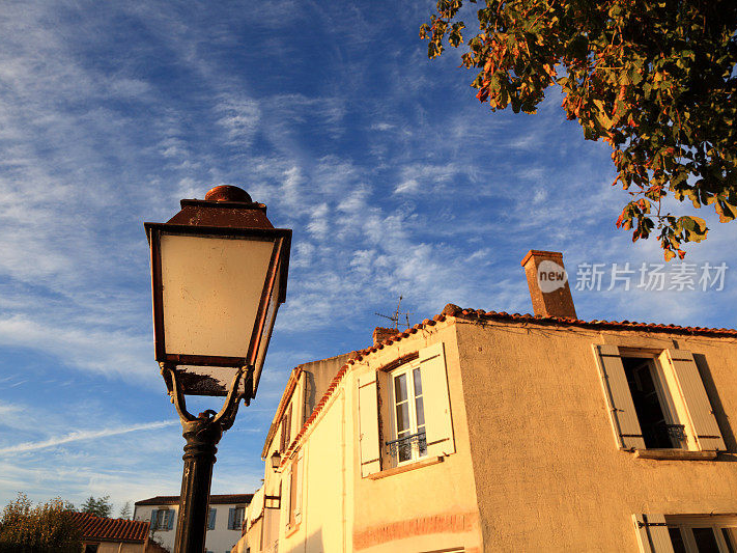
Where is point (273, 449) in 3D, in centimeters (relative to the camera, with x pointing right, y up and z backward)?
(-430, -777, -2237)

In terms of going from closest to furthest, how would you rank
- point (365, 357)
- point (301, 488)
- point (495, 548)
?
1. point (495, 548)
2. point (365, 357)
3. point (301, 488)

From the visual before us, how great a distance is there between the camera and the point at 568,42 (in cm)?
540

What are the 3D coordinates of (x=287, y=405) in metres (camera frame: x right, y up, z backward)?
(-3.22, -5.10, -19.79)

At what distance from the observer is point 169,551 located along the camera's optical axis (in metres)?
39.4

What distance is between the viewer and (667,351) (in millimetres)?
10018

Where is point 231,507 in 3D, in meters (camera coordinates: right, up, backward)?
(-11.43, -19.25, -41.42)

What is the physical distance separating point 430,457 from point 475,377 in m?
1.60

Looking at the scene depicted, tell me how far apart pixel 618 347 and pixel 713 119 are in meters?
5.75

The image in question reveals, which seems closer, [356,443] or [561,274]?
[356,443]

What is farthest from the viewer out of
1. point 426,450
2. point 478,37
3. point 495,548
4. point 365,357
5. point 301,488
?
point 301,488

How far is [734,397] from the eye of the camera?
32.6 ft

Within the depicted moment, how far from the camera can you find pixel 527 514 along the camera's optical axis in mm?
8007

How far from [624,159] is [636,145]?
0.62ft

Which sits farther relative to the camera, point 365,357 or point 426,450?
point 365,357

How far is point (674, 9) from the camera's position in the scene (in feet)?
18.2

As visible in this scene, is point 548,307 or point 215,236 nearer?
point 215,236

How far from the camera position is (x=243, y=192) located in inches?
94.9

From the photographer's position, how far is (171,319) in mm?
2041

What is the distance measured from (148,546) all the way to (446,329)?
34565 millimetres

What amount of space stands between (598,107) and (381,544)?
7740 mm

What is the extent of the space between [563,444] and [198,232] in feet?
27.5

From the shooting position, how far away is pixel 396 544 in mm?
8667
